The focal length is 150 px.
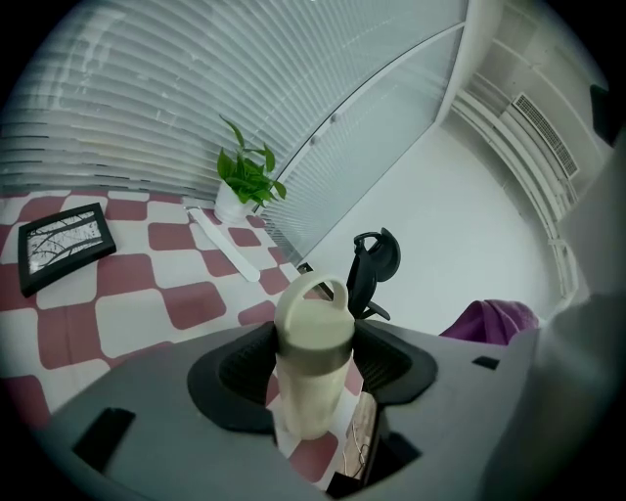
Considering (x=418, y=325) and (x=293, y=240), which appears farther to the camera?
(x=418, y=325)

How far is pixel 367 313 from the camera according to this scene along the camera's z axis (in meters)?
1.067

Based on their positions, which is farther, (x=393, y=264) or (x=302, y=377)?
(x=393, y=264)

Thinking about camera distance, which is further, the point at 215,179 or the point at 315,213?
the point at 315,213

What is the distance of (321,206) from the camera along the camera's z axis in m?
1.002

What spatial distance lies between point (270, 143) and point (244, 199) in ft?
0.829

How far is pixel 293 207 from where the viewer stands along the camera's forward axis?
77.3 cm

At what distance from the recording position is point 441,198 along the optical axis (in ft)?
4.107

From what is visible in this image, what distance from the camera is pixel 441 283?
1346 mm

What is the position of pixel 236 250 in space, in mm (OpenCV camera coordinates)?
(-175, 1, 308)

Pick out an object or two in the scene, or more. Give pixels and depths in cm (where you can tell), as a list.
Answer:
- drink container (311,352): 8.9 cm
- potted plant (244,181)
- checked table (136,304)

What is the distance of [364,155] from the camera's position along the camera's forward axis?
0.815m

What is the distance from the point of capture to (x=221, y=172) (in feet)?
0.915

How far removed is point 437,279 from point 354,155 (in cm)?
156.7

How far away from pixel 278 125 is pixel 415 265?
1692 millimetres

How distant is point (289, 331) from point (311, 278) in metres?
0.041

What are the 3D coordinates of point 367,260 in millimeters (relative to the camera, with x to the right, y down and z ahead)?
(190, 41, 514)

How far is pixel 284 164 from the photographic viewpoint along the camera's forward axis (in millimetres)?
485
